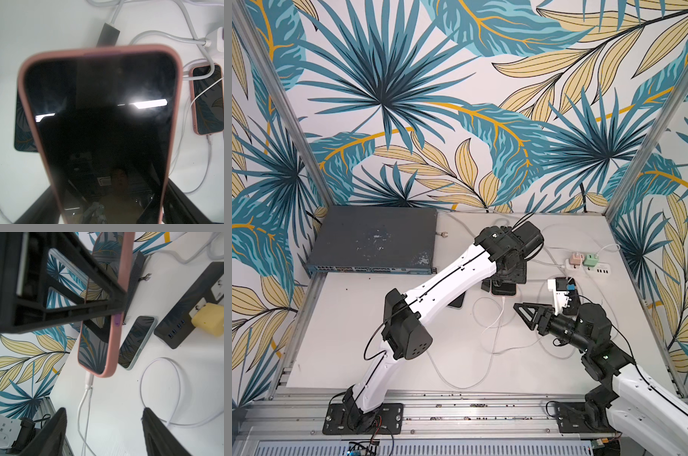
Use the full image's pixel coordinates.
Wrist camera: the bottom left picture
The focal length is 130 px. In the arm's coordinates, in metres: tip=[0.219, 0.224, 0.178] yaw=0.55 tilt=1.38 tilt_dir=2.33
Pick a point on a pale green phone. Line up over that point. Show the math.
Pale green phone: at (136, 343)
Where the gripper would land: (192, 447)
Offset right in the picture ~ -0.034 m
Offset up in the picture ~ 0.210 m
Picture right, in the arm's axes = (cos(yaw), sin(yaw)) = (cos(0.55), sin(0.55)) = (0.853, 0.523)
Picture up, in the arm's axes = (-sin(yaw), cos(yaw)) = (-0.523, 0.853)
Move = offset right * picture right + offset up * picture up = -0.034 * (0.853, 0.523) + 0.210 * (-0.523, 0.853) = (-0.139, 0.161) m
Goal = tip + move = (0.219, 0.224) + (-0.139, 0.161) = (0.080, 0.385) m
Distance to move = sqrt((-0.139)**2 + 0.161**2) = 0.213 m
Already lined up (within 0.02 m)? 0.213 >= 0.02, so no
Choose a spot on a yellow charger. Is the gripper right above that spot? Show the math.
Yellow charger: at (214, 321)
Where the gripper would land: (192, 447)
Offset right in the picture ~ 0.110 m
Offset up in the picture ~ 0.132 m
Picture right, in the arm's axes = (cos(yaw), sin(yaw)) = (cos(0.55), sin(0.55)) = (0.853, 0.523)
Picture up, in the arm's axes = (-sin(yaw), cos(yaw)) = (-0.523, 0.853)
Move = offset right * picture right + offset up * picture up = 0.110 * (0.853, 0.523) + 0.132 * (-0.523, 0.853) = (0.025, 0.170) m
Goal = tip + move = (0.219, 0.224) + (0.025, 0.170) = (0.244, 0.394) m
Distance to move = sqrt(0.025**2 + 0.170**2) = 0.172 m
Lined up (within 0.02 m)? 0.172 >= 0.02, so no
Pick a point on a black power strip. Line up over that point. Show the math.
Black power strip: at (198, 304)
Where the gripper would land: (192, 447)
Offset right in the picture ~ 0.111 m
Offset up in the picture ~ 0.167 m
Picture right, in the arm's axes = (cos(yaw), sin(yaw)) = (cos(0.55), sin(0.55)) = (0.853, 0.523)
Picture up, in the arm's axes = (-sin(yaw), cos(yaw)) = (-0.523, 0.853)
Move = offset right * picture right + offset up * picture up = 0.111 * (0.853, 0.523) + 0.167 * (-0.523, 0.853) = (0.007, 0.201) m
Goal = tip + move = (0.219, 0.224) + (0.007, 0.201) = (0.226, 0.425) m
Distance to move = sqrt(0.007**2 + 0.201**2) = 0.201 m
Already lined up (within 0.02 m)? 0.201 >= 0.02, so no
